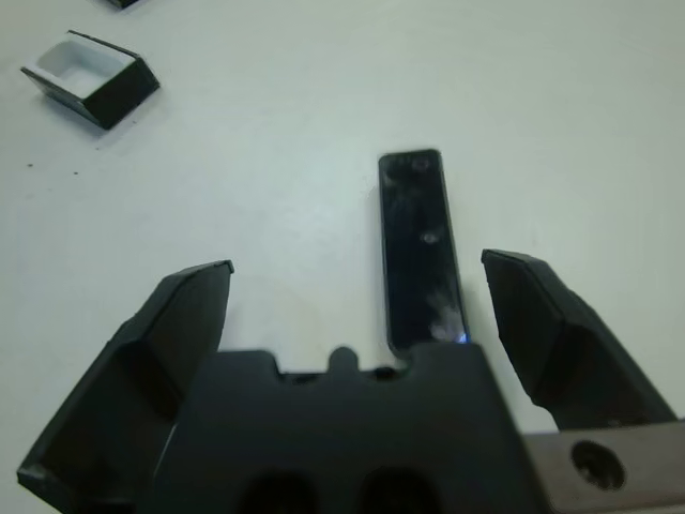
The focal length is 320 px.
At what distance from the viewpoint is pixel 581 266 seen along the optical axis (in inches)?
5.06

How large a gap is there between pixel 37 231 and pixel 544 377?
0.25m

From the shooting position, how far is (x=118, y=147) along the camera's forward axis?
0.650 ft

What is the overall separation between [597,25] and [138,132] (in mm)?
295

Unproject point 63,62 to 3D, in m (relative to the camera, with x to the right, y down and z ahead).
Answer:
(-0.224, -0.165, 0.235)

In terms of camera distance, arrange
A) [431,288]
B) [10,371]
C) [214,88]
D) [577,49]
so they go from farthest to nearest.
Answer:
[214,88] > [577,49] > [10,371] > [431,288]

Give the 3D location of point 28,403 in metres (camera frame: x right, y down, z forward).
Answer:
(-0.143, 0.056, 0.135)

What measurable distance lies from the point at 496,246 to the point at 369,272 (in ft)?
0.18

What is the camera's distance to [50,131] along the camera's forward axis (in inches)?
8.55

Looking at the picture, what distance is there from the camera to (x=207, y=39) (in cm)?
23.7

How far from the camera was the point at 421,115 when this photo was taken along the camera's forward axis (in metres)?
0.17

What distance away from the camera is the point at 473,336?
12.3 centimetres

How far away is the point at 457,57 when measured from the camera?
0.628 ft

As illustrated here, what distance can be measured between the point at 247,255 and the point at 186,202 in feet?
0.17

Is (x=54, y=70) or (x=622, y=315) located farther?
(x=54, y=70)

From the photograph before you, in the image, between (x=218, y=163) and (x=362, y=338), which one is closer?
(x=362, y=338)

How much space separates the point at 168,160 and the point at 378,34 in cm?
15.8

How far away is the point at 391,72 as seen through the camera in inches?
7.61

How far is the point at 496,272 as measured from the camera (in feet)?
0.35

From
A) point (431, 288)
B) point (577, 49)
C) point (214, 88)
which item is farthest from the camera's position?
point (214, 88)

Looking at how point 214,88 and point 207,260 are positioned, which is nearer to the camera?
point 207,260

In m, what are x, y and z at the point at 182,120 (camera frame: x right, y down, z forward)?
(-0.108, -0.098, 0.201)

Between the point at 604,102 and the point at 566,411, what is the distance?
16.9 cm
